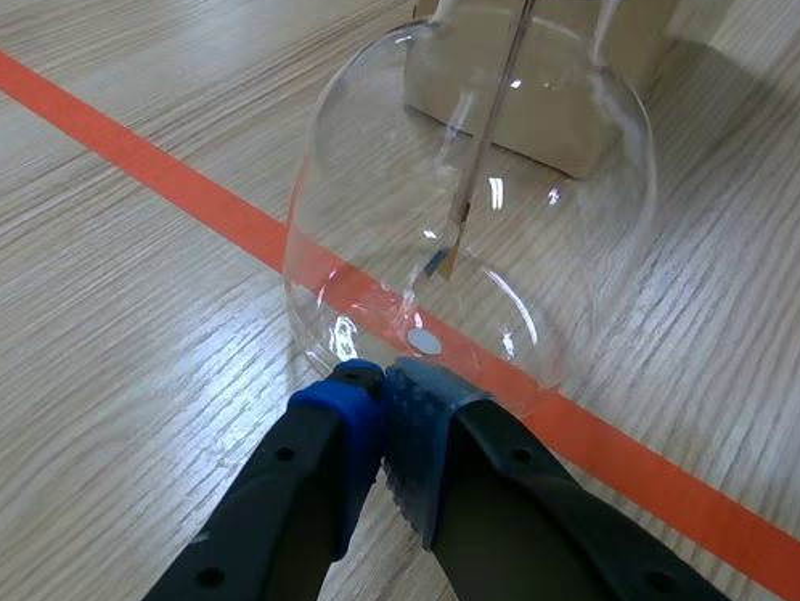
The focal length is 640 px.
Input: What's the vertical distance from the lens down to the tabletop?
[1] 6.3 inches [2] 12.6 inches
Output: 1
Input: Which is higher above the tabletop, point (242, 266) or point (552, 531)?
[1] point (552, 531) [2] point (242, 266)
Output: 1
